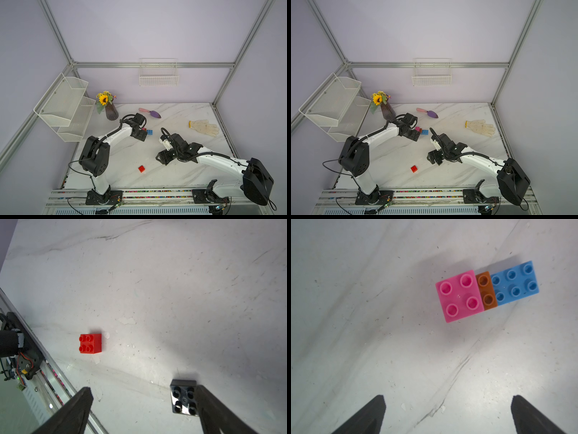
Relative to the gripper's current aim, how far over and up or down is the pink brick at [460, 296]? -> right 7 mm / up 64 mm
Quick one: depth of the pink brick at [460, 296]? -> 102 mm
